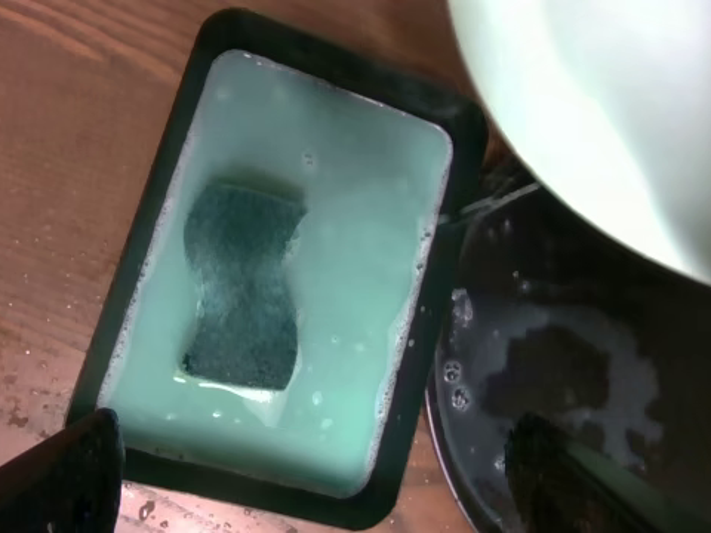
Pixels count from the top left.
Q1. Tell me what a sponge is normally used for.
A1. A sponge is normally used for washing and wiping surfaces or dishes.

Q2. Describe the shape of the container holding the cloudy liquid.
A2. Rectangular with rounded corners

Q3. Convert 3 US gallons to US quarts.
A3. 3 US gallons equal 12 US quarts.

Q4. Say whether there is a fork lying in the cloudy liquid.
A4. No, there is no fork in the cloudy liquid.

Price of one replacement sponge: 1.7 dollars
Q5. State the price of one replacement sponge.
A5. 1.7 dollars

Q6. What's the depth of the black tray near (579, 372) in this frame in mm? Leave out the unit.
A6. 357

